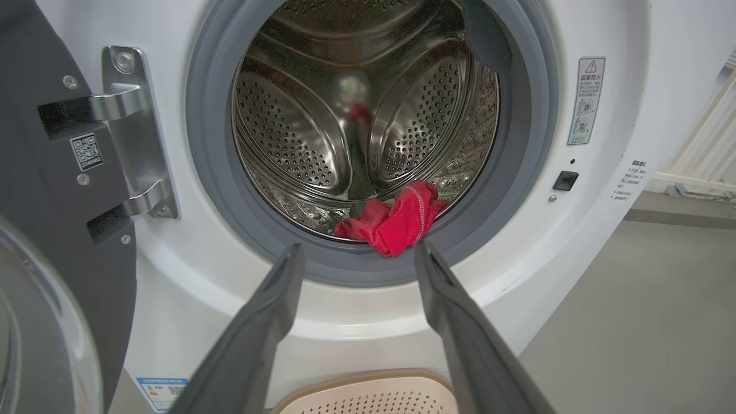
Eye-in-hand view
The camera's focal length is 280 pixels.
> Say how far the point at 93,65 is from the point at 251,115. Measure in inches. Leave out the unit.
12.6
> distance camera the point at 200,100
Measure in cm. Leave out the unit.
19.5
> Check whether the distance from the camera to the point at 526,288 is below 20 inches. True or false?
true
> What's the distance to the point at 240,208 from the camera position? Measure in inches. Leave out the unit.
9.8
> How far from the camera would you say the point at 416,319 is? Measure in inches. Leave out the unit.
14.3
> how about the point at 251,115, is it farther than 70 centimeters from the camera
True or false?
false
